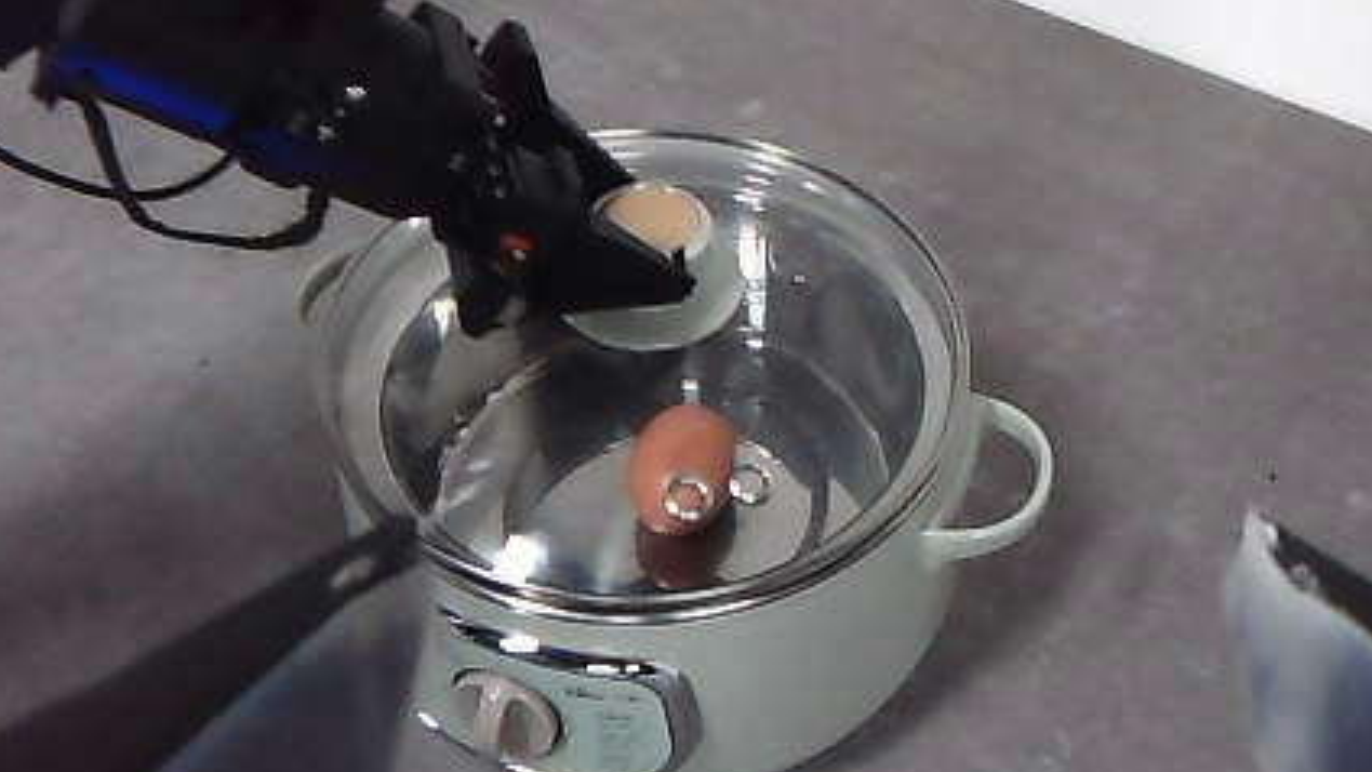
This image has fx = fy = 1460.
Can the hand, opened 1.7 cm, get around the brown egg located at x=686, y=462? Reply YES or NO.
NO
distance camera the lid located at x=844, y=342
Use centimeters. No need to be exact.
62 cm
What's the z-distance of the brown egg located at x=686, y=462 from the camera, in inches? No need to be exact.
22 in
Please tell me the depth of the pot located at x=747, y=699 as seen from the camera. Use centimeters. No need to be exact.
50 cm
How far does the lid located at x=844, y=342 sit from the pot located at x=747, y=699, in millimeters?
166 mm
